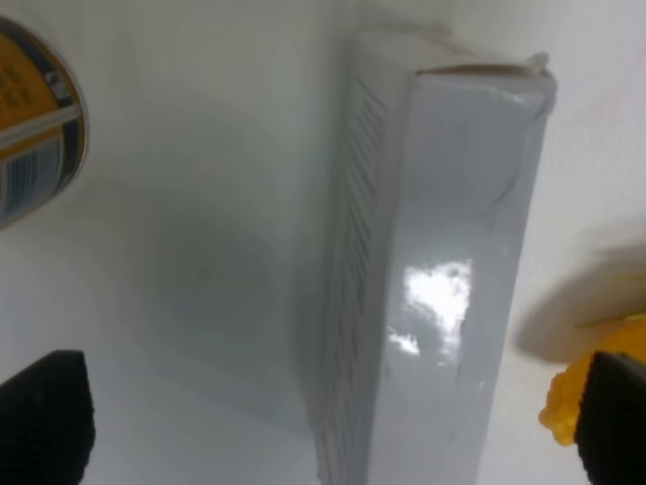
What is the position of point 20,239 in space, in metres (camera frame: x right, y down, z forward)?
(-0.102, -0.001, 0.208)

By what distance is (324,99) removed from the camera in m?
0.182

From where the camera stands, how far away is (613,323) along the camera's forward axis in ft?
0.666

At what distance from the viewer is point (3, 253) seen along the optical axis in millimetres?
211

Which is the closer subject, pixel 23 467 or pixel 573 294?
pixel 23 467

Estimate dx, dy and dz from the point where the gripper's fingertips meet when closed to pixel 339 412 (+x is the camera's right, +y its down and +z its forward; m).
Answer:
(0.002, 0.020, 0.063)

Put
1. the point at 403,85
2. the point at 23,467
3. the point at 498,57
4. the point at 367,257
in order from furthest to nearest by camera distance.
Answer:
the point at 498,57, the point at 367,257, the point at 403,85, the point at 23,467

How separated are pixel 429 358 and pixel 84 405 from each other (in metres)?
0.072

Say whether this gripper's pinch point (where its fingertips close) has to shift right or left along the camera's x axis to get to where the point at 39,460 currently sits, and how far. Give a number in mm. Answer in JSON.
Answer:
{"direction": "left", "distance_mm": 47}

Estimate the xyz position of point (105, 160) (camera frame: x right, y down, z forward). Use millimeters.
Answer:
(-69, -26, 194)

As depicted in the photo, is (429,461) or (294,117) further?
(294,117)

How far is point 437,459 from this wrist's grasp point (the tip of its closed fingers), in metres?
0.045

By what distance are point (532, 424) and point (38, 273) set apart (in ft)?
0.593

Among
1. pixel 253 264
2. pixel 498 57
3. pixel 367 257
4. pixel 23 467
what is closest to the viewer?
pixel 23 467

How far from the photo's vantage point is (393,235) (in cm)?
12.9

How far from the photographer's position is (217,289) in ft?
0.690

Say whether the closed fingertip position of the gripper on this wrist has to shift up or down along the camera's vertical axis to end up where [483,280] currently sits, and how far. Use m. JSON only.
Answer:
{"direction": "up", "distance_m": 0.022}

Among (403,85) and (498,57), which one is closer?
(403,85)

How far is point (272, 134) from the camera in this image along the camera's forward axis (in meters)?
0.187

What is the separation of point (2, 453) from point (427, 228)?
84 mm

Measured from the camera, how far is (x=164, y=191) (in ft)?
0.647

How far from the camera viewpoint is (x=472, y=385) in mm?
141

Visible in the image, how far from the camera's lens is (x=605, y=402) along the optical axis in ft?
0.372

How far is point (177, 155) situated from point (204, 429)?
107mm

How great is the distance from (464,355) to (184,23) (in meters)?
0.118

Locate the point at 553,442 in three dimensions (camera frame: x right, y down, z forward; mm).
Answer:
(82, 72, 224)

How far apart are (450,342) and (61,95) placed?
0.395 ft
